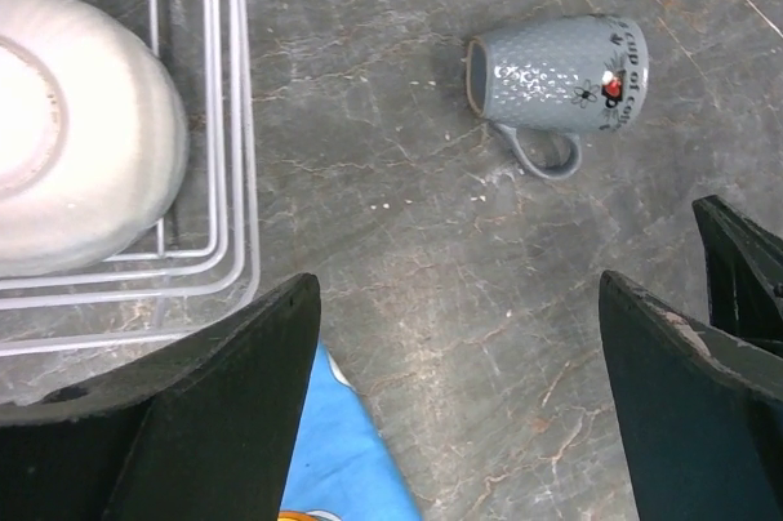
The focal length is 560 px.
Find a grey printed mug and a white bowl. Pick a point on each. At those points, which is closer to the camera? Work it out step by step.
Grey printed mug: at (556, 70), depth ≈ 29.3 cm
White bowl: at (47, 120), depth ≈ 18.1 cm
Comparison: 18.1 < 29.3
Closer to the camera: white bowl
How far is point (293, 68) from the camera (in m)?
0.299
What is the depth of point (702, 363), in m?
0.085
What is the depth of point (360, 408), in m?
0.305
